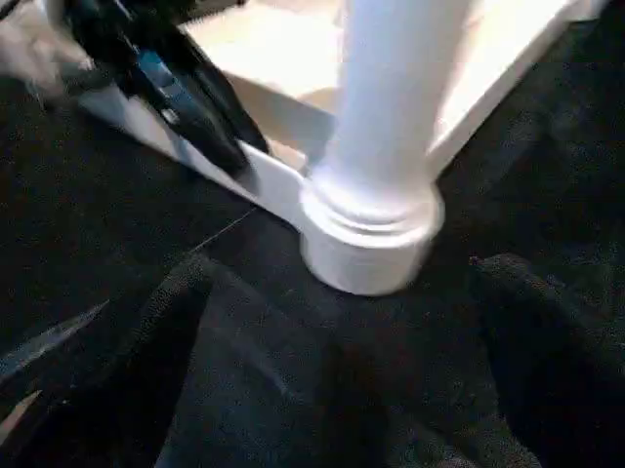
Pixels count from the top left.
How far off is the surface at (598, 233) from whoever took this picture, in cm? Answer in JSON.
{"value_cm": 26.0}

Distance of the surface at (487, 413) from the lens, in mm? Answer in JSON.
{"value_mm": 177}

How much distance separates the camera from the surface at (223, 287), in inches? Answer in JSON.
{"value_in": 8.8}

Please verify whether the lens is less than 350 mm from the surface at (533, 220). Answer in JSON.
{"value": true}

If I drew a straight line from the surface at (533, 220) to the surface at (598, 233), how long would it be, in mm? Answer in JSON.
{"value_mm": 42}

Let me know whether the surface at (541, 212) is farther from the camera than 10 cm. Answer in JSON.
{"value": true}

